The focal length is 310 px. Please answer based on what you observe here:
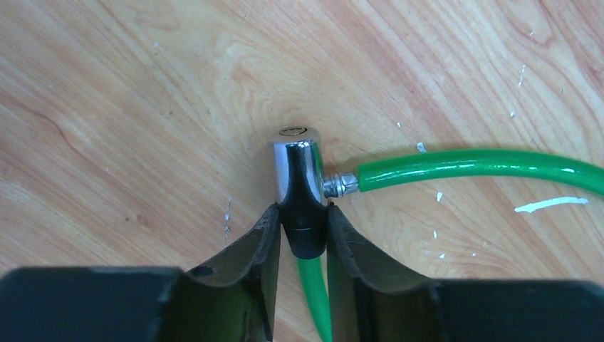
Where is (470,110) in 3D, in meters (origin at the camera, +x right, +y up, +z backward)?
(0.071, 0.028, -0.133)

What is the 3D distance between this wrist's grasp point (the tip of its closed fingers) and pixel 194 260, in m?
0.067

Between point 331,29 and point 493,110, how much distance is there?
0.078 m

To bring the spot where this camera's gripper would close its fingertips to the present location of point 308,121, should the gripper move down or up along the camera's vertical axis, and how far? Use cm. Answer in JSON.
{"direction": "up", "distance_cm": 4.1}

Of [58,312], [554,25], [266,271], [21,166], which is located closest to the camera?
[58,312]

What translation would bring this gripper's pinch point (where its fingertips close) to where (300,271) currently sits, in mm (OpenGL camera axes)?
(-2, -34, -14)

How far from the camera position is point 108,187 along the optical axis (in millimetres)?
149

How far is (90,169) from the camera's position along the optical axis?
0.480 feet

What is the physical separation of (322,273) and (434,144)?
87 millimetres

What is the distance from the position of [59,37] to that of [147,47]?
0.036m

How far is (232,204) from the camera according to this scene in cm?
15.2

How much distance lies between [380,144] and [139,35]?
4.39 inches

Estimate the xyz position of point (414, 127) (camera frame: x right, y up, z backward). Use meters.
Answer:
(0.047, 0.020, -0.136)

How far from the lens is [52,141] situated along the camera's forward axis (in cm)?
14.2

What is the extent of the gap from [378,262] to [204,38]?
108 millimetres

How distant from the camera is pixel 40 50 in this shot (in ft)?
0.419

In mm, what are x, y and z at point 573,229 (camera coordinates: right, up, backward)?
(133, -28, -153)

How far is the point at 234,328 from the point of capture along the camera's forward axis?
1.73 inches

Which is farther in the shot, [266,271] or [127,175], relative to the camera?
[127,175]

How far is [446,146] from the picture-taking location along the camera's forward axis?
13.9 cm

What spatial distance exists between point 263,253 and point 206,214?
0.251 ft

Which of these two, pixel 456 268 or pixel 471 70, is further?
pixel 456 268

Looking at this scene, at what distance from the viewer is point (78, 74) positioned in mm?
131

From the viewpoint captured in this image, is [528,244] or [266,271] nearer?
[266,271]

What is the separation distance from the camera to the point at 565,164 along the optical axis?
13.6cm

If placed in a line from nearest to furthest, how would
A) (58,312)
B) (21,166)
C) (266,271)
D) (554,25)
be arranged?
(58,312), (266,271), (554,25), (21,166)

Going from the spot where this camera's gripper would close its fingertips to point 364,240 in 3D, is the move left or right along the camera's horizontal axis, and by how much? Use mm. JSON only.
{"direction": "right", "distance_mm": 20}
